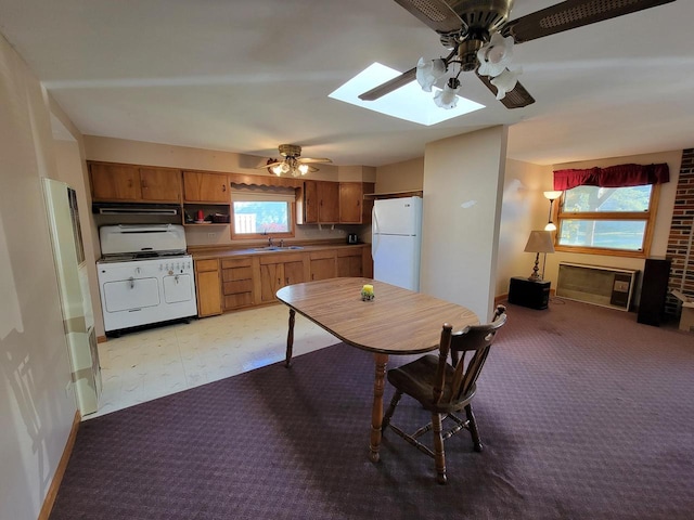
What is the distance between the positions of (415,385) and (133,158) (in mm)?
4095

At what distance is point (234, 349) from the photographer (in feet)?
9.96

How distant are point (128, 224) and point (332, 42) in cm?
347

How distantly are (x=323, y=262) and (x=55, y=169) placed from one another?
11.1 feet

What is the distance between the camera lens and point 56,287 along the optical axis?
6.02 ft

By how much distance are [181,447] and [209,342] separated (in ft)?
5.09

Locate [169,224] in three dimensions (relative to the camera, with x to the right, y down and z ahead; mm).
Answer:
(-2338, -465, 3713)

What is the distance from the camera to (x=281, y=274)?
4.50 metres

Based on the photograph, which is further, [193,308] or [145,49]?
[193,308]

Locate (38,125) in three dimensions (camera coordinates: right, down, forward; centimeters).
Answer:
(-202, -88, 184)

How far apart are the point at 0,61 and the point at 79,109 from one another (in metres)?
1.31

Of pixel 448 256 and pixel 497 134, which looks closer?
pixel 497 134

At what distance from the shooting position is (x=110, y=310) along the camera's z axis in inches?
125

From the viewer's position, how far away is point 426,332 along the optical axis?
62.5 inches

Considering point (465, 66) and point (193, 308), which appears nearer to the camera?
point (465, 66)

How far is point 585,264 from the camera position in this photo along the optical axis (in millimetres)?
4664

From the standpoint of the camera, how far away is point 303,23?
1.38 metres

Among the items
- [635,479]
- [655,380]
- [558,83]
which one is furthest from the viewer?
[655,380]

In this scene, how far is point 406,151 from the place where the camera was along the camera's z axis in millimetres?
4105

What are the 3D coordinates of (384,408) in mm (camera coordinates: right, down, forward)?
(279, 1112, 2100)

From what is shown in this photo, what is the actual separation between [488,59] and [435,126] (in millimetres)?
2044

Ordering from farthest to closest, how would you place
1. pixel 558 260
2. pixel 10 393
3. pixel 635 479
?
pixel 558 260, pixel 635 479, pixel 10 393

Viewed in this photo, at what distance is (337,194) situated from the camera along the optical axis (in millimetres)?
5254
